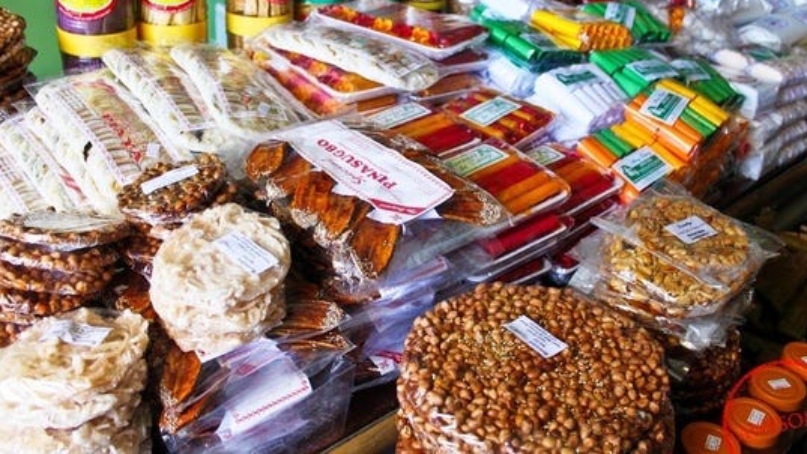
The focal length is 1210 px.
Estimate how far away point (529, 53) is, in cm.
161.3
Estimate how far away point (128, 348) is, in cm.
101.0
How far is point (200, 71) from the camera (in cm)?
139.2
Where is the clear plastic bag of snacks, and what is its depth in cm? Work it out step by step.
Location: (674, 254)
Opposite edges: (579, 251), (773, 253)
Size in the image = √((773 - 579)² + (253 - 251)²) = 194 px
True size ≈ 20.0 cm
Distance from the camera = focal length · true size / size in the image = 1210 · 20.0 / 194 = 124.7 cm
